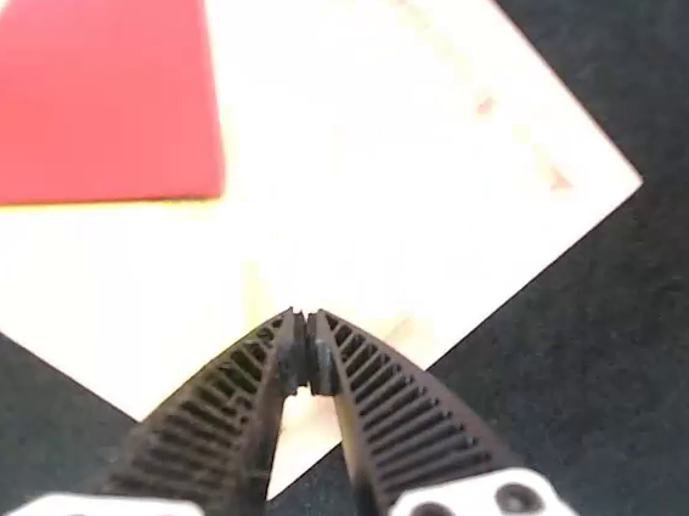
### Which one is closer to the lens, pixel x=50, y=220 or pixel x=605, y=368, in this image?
Pixel x=50, y=220

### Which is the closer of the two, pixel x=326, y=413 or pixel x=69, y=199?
Pixel x=69, y=199

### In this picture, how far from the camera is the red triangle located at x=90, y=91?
About 4.5 inches

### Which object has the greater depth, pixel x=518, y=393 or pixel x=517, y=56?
Pixel x=518, y=393

